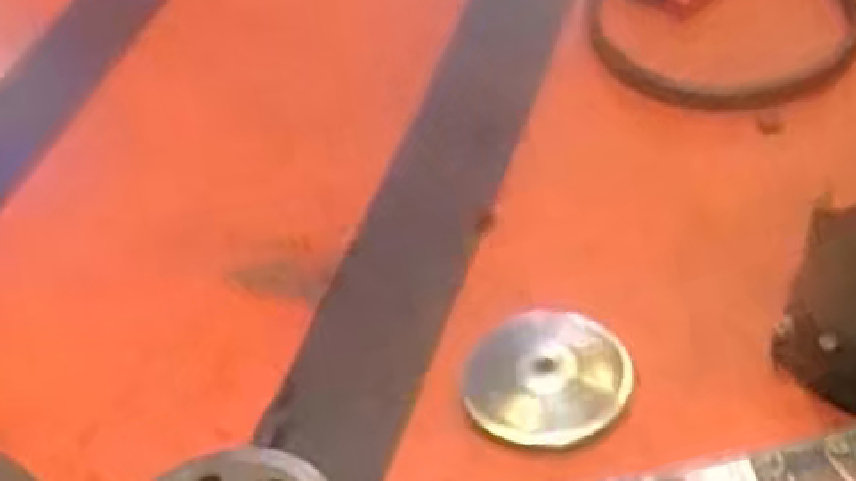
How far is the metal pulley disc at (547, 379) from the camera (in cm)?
79.6
